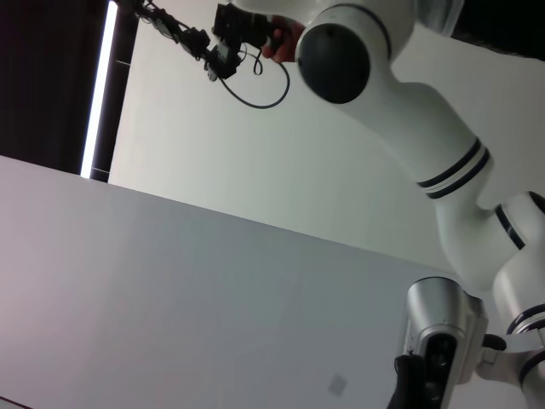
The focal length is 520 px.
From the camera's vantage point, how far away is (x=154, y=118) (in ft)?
10.09

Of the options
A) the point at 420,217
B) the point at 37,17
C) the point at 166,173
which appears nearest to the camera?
the point at 420,217

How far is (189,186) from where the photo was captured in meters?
2.97

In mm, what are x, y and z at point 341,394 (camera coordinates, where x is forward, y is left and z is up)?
(739, -106, -265)

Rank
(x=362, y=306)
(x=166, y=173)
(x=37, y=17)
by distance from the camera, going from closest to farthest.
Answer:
(x=362, y=306), (x=166, y=173), (x=37, y=17)

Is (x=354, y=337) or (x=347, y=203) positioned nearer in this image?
(x=354, y=337)

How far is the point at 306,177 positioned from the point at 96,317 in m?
1.92

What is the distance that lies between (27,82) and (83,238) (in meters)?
3.19

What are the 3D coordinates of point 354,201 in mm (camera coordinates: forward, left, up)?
(2568, -436, 27)

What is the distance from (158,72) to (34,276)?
2404mm

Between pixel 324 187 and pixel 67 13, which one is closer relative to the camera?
pixel 324 187

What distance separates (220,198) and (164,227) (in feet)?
6.82

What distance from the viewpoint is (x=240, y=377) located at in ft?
2.53

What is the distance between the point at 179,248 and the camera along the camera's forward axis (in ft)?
2.63

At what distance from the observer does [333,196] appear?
2.61 m

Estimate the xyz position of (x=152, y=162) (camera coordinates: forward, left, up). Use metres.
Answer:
(3.079, 0.679, 0.265)

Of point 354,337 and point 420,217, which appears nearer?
point 354,337

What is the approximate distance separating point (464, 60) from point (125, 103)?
6.252ft

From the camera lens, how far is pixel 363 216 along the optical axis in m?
2.56

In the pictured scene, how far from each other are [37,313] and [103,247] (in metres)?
0.15

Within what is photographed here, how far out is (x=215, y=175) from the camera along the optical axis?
9.490ft

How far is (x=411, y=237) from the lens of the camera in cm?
246.6

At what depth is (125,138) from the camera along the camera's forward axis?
3.17 meters
